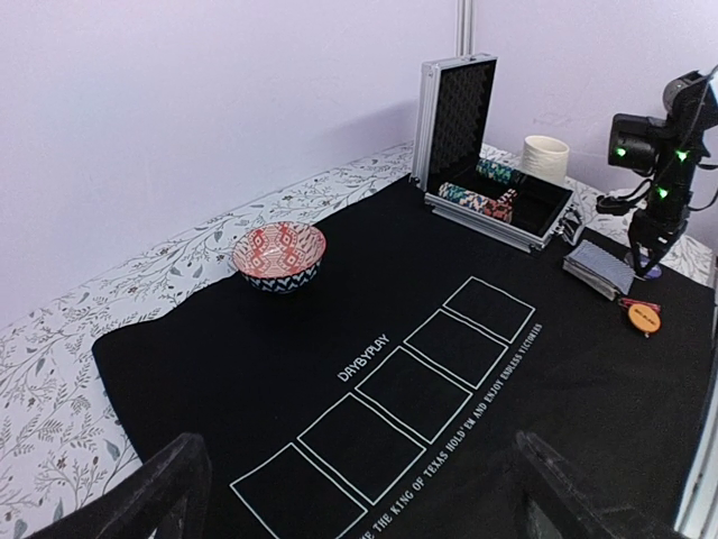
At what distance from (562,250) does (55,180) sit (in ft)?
2.462

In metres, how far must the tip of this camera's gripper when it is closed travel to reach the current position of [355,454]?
0.246

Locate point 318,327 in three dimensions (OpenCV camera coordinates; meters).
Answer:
(-0.043, 0.071, 0.431)

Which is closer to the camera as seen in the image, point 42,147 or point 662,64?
point 42,147

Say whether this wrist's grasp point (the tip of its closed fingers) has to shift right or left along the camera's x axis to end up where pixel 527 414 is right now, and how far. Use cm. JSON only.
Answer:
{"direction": "right", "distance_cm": 16.7}

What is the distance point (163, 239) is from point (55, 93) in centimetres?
29.7

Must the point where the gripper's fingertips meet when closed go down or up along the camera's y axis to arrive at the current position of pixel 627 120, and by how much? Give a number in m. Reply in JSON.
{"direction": "up", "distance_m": 0.228}

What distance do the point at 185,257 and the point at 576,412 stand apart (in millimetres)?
556

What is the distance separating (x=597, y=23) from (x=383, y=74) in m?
0.473

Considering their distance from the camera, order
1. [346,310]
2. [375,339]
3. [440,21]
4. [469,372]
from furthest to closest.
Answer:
[440,21] > [346,310] > [375,339] > [469,372]

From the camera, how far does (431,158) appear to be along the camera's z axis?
0.569 meters

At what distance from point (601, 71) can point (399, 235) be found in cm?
57.1

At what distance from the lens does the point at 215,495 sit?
0.273 metres

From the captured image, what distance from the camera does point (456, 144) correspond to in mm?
615

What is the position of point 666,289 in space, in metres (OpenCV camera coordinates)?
(0.468, 0.037, 0.444)

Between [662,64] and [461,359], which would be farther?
[662,64]

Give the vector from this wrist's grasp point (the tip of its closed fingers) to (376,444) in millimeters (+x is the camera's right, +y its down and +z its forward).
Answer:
(18, 109, 224)

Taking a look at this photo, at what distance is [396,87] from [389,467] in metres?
0.734

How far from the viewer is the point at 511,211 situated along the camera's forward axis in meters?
0.550

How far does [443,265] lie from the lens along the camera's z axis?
508mm

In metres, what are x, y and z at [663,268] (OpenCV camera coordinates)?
(0.495, 0.007, 0.479)

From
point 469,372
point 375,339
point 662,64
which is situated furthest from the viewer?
point 662,64

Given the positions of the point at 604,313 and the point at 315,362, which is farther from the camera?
the point at 604,313

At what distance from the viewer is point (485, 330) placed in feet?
1.365

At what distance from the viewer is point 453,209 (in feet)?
1.909

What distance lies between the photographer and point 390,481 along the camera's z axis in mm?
289

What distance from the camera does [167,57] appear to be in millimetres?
449
